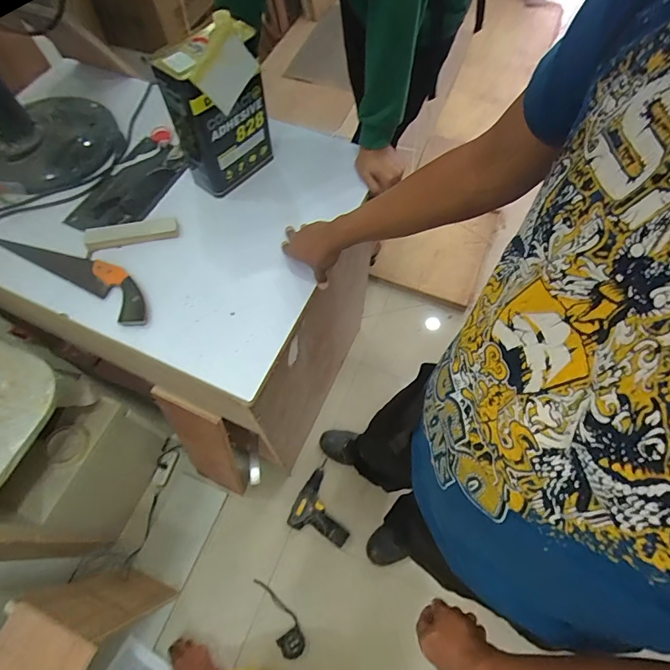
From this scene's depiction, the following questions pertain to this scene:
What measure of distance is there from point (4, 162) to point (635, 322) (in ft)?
3.512

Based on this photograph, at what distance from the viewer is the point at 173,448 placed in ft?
4.461

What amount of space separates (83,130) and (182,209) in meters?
0.322

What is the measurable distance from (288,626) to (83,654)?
2.009 ft

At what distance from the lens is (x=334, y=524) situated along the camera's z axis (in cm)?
127.1

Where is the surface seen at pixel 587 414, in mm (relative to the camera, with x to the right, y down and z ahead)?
(133, 42, 220)

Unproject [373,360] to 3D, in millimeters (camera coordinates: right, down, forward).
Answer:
(148, 99, 1588)

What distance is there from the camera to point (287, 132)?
85.5cm

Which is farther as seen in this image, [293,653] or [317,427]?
[317,427]

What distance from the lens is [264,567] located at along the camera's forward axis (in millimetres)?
1244

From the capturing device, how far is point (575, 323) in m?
0.240

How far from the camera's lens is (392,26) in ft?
2.131

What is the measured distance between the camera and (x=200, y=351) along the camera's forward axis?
26.03 inches

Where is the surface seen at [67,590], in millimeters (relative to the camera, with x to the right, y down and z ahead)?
(-586, 559, 887)

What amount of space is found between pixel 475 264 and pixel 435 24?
43.18 inches

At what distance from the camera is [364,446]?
102.5 cm

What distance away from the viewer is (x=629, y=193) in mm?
193

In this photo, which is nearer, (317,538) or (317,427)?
(317,538)

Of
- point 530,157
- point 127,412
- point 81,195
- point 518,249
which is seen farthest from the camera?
point 127,412

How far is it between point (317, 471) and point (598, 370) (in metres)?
1.217

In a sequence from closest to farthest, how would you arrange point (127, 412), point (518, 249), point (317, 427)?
point (518, 249)
point (127, 412)
point (317, 427)

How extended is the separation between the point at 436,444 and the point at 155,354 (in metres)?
0.479

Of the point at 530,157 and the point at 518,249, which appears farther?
the point at 530,157
